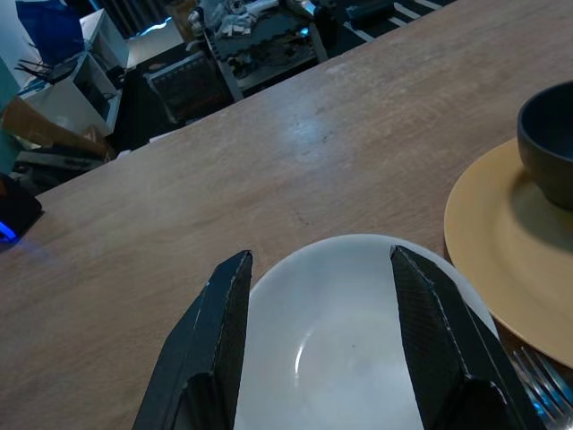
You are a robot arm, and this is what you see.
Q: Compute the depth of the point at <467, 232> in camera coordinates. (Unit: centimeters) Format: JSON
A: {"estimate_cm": 24.9}
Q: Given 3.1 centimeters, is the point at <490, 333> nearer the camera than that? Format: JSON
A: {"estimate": false}
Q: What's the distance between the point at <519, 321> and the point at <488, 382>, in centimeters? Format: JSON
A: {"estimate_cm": 16.5}
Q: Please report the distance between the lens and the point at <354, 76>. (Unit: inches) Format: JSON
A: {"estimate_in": 19.0}
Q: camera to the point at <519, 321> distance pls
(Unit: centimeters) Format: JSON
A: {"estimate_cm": 19.9}
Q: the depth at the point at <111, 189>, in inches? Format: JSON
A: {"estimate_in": 19.0}
